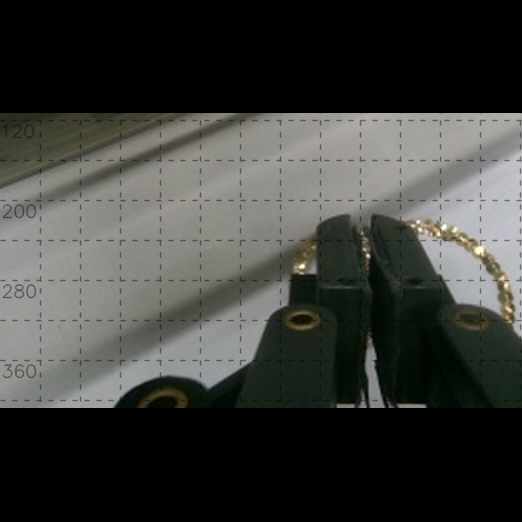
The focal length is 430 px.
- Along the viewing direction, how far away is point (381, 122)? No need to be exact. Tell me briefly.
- About 174 millimetres.
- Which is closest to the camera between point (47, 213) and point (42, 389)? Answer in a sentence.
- Point (42, 389) is nearer.
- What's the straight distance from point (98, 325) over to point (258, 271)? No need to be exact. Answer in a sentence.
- I'd say 54 millimetres.
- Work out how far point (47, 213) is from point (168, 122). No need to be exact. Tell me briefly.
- Roughly 58 millimetres in a straight line.
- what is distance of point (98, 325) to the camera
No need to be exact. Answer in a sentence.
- It's about 148 millimetres away.
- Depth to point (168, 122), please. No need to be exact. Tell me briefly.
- 183 millimetres.
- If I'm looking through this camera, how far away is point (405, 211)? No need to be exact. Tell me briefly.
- Roughly 155 millimetres.
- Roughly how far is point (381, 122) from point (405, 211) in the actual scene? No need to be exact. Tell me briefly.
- Roughly 44 millimetres.
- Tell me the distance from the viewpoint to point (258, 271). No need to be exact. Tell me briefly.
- Roughly 151 millimetres.
